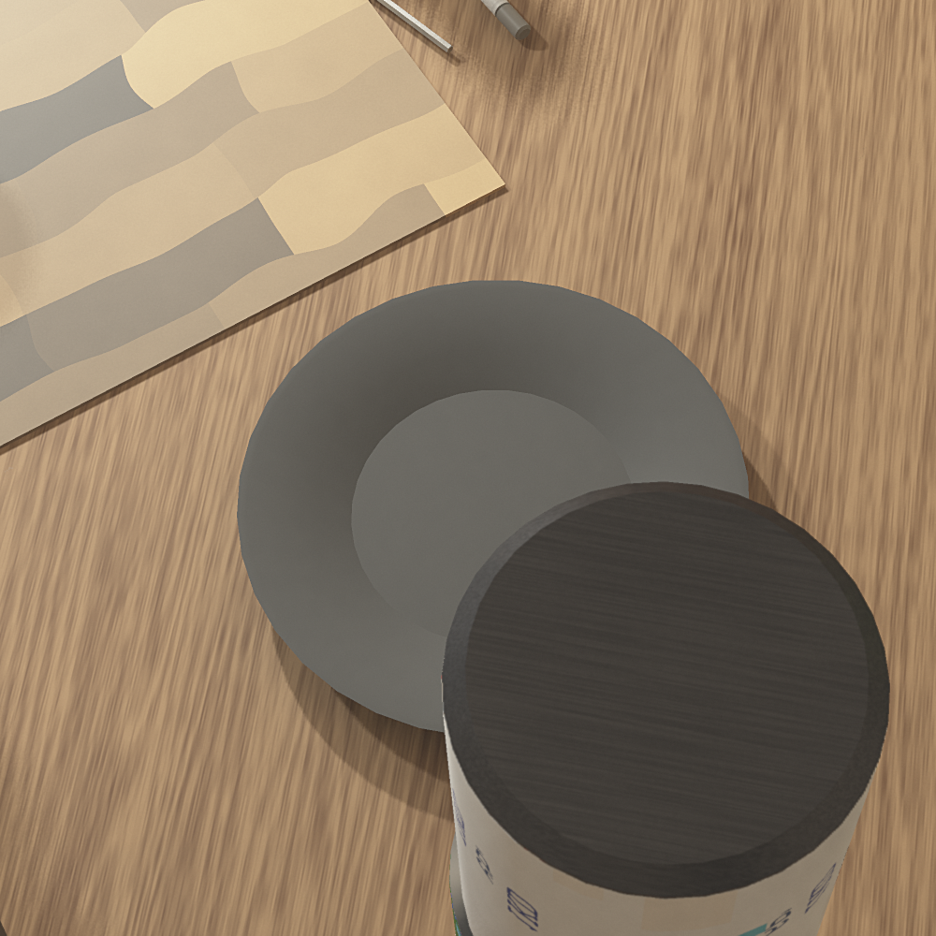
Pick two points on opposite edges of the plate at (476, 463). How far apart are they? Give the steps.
Real size ≈ 16.2 cm
Opposite edges: (270, 621), (652, 329)
Size in the image = √((652 - 270)² + (621 - 329)²) = 481 px
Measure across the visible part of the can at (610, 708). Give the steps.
Real size ≈ 7.3 cm
Opposite edges: (443, 708), (888, 708)
Size in the image = 888 - 443 = 445 px
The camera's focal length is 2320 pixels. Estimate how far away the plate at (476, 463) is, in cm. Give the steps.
Distance = focal length · real size / size in the image = 2320 · 16.2 / 481 = 78.1 cm
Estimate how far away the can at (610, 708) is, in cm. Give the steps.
Distance = focal length · real size / size in the image = 2320 · 7.3 / 445 = 38.1 cm
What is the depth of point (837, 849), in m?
0.388
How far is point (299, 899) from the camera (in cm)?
70.4
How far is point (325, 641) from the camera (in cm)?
72.8
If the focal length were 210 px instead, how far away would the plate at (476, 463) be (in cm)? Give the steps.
Distance = focal length · real size / size in the image = 210 · 16.2 / 481 = 7.1 cm
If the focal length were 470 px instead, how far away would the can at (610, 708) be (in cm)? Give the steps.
Distance = focal length · real size / size in the image = 470 · 7.3 / 445 = 7.7 cm
